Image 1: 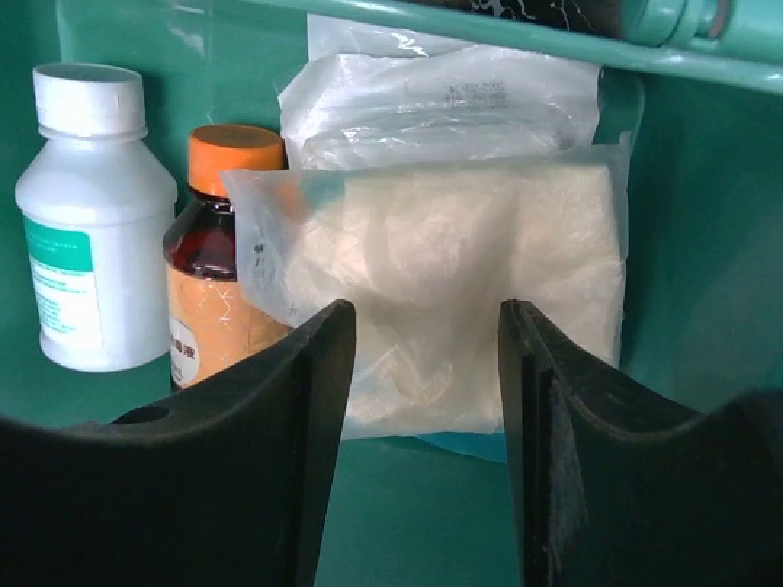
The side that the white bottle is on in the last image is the left.
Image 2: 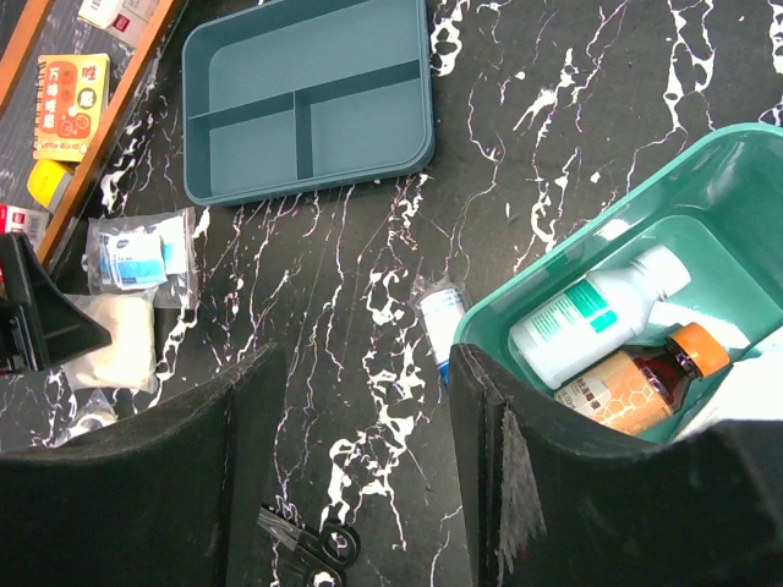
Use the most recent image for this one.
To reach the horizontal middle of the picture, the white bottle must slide left.
